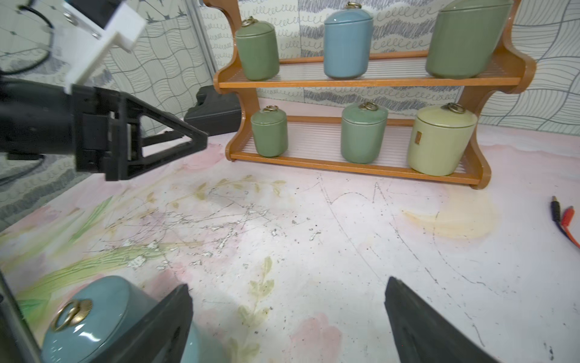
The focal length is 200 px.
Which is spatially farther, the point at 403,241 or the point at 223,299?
the point at 403,241

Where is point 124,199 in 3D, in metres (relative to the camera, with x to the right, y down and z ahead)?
(-0.356, 0.045, 0.445)

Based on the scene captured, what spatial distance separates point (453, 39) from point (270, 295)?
1.291ft

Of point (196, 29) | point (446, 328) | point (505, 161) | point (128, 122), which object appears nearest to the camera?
point (446, 328)

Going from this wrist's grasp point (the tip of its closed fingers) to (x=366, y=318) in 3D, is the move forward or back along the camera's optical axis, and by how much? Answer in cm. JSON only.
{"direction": "forward", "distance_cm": 14.4}

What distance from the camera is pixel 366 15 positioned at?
0.29 meters

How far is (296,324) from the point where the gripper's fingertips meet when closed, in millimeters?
187

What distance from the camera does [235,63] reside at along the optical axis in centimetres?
45.2

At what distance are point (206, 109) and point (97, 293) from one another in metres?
0.46

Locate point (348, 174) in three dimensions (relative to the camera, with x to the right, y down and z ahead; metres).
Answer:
(0.124, -0.004, 0.409)

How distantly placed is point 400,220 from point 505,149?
28.9 cm

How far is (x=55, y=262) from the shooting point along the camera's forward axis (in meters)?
0.35

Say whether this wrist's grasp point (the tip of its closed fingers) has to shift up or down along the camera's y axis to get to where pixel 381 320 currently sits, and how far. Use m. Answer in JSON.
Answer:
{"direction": "down", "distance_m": 0.104}

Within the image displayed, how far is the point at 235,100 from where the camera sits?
1.922 ft

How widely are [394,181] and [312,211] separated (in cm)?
16.5

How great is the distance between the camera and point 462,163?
37.5 cm

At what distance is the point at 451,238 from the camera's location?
293 mm

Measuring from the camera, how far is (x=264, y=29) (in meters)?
0.35

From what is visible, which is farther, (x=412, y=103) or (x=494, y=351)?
(x=412, y=103)

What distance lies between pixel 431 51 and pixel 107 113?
403 millimetres

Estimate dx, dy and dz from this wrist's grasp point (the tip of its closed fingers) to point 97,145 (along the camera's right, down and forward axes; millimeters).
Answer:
(-156, -75, 71)

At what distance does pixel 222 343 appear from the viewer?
0.24 meters

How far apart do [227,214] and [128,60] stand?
54.3 cm

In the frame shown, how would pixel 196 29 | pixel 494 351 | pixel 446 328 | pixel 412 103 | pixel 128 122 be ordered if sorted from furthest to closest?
pixel 196 29 → pixel 412 103 → pixel 494 351 → pixel 128 122 → pixel 446 328

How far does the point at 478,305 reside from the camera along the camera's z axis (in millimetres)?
233

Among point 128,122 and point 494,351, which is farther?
point 494,351

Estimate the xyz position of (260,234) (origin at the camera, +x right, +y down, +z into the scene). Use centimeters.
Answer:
(-4.4, 8.8, 33.8)
